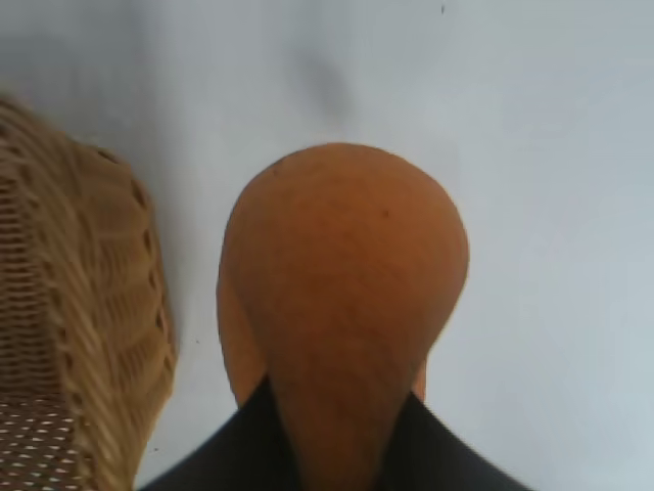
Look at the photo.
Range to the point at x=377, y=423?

About 81 mm from the camera.

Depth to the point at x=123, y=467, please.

Roughly 199 mm from the viewpoint.

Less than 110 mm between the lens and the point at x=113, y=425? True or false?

False

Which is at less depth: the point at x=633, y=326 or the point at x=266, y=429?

Should be the point at x=266, y=429.

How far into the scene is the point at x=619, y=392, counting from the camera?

It's about 224 mm away.

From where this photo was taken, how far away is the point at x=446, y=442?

About 77 mm from the camera.

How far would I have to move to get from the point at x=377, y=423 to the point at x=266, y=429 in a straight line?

Roughly 17 mm in a straight line.

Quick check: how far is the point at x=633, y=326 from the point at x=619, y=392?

Roughly 30 mm in a straight line.

